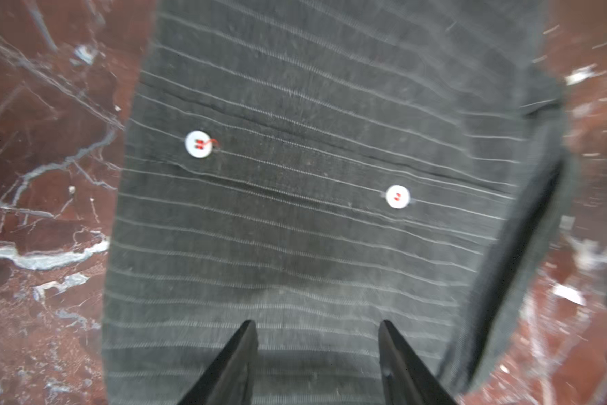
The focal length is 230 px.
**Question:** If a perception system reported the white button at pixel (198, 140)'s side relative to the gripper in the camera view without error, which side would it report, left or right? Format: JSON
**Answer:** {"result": "left"}

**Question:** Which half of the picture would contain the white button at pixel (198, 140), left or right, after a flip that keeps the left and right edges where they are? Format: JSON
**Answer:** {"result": "left"}

